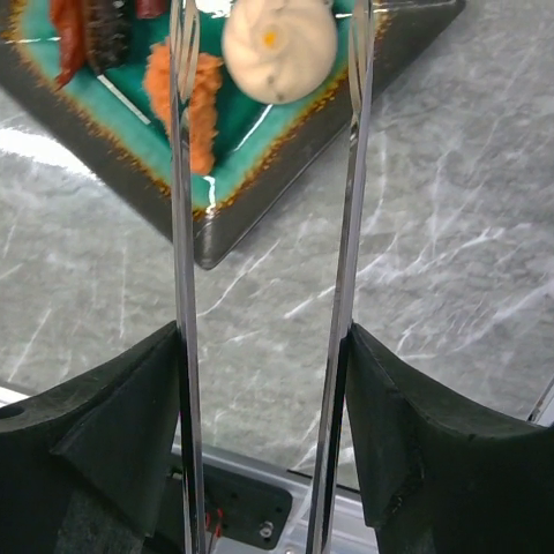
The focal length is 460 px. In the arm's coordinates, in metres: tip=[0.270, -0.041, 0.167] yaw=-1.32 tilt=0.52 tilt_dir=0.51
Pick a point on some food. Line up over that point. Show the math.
Food: at (279, 43)
Where the gripper would land: (309, 213)
Error right in the picture ≈ -0.012 m
Error up in the picture ≈ 0.096 m
Picture right, in the arm's axes = (cos(yaw), sin(yaw)) = (cos(-1.32), sin(-1.32)) = (0.248, -0.969)
Picture up, in the arm's axes = (-sin(yaw), cos(yaw)) = (0.969, 0.248)
Move = error right × picture right + error up × picture up = -0.012 × (0.248, -0.969) + 0.096 × (0.969, 0.248) = (0.090, 0.035) m
Target = tip + move = (0.270, -0.041) + (0.090, 0.035) = (0.360, -0.006) m
Distance to move = √(0.090² + 0.035²) = 0.097 m
Lined up before the move (within 0.02 m)? 0.097 ≥ 0.02, so no
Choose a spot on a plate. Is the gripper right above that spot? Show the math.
Plate: at (100, 118)
Where the gripper would land: (309, 213)
Error right in the picture ≈ -0.126 m
Error up in the picture ≈ 0.060 m
Picture right, in the arm's axes = (cos(yaw), sin(yaw)) = (cos(-1.32), sin(-1.32)) = (0.248, -0.969)
Picture up, in the arm's axes = (-sin(yaw), cos(yaw)) = (0.969, 0.248)
Move = error right × picture right + error up × picture up = -0.126 × (0.248, -0.969) + 0.060 × (0.969, 0.248) = (0.027, 0.137) m
Target = tip + move = (0.270, -0.041) + (0.027, 0.137) = (0.297, 0.096) m
Distance to move = √(0.027² + 0.137²) = 0.140 m
Lined up (within 0.02 m)? 0.140 ≥ 0.02, so no
